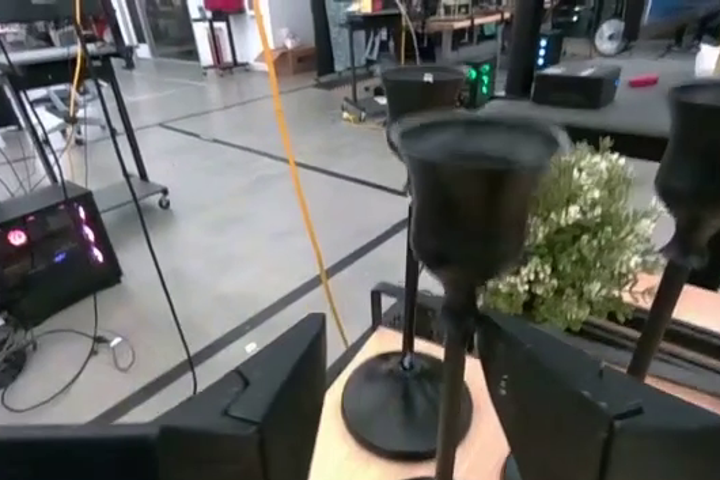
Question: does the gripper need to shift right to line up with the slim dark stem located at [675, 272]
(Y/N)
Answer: Y

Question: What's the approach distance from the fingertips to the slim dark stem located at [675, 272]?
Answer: 1.3 centimeters

